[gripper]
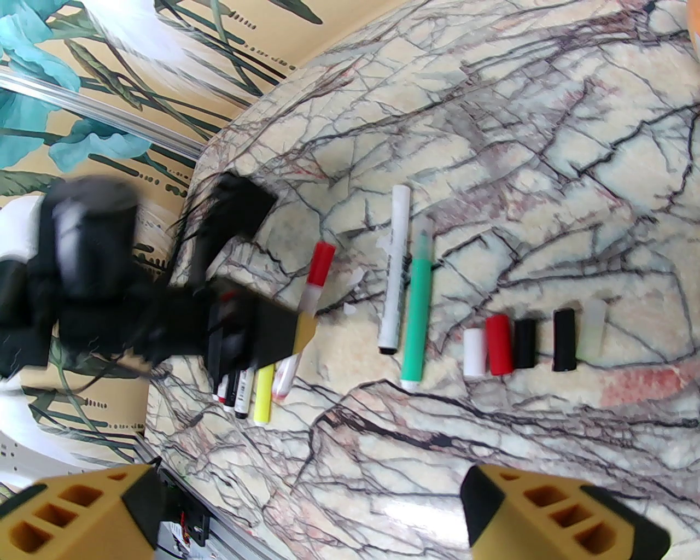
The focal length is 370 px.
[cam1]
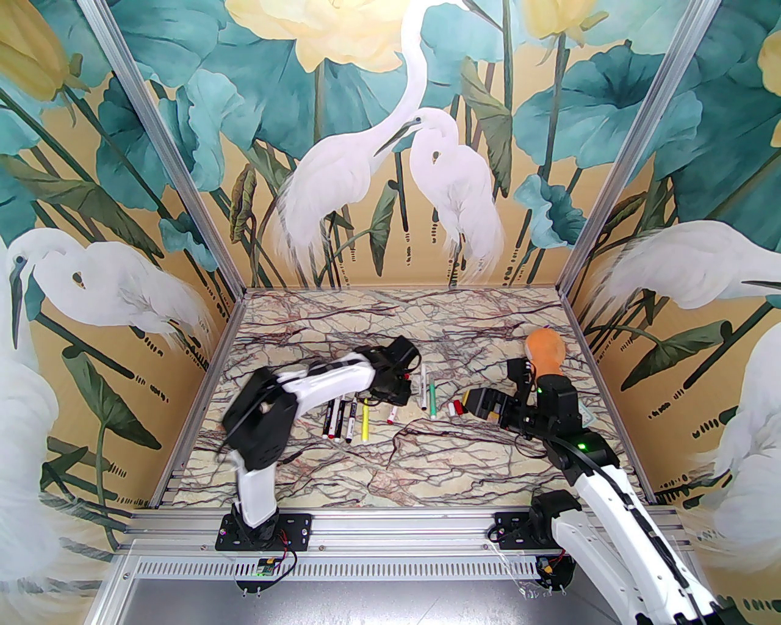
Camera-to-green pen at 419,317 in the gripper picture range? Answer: ~263 millimetres
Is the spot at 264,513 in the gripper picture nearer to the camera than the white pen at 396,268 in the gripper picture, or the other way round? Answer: the white pen at 396,268 in the gripper picture
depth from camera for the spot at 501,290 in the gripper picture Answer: ~229 millimetres
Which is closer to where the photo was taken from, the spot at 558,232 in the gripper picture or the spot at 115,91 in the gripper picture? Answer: the spot at 558,232 in the gripper picture
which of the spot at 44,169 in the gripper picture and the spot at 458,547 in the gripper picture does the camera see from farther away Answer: the spot at 44,169 in the gripper picture
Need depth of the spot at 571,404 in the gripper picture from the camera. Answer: ~170 millimetres
